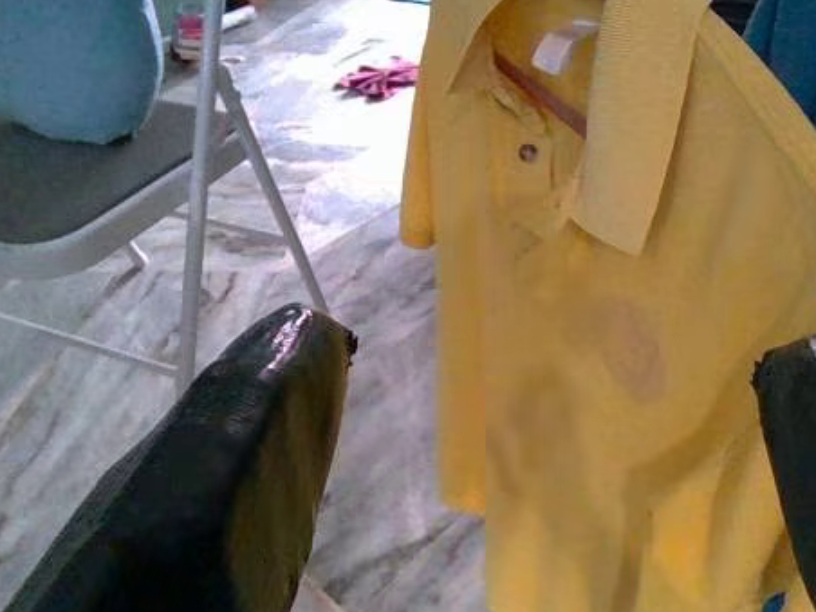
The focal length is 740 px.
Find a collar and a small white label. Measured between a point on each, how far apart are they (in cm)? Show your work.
Collar: pixel (656, 8), depth ≈ 28.0 cm
Small white label: pixel (555, 49), depth ≈ 36.3 cm
Offset in the image plane ≈ 3.5 cm
Depth offset = 36.3 − 28.0 = 8.3 cm
Distance = √(offset in the image plane² + depth offset²) = √(3.5² + 8.3²) = 9.0 cm
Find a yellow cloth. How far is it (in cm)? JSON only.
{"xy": [623, 269], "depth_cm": 38.5}
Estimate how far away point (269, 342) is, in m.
0.085
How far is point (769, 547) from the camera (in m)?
0.321
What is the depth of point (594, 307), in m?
0.421
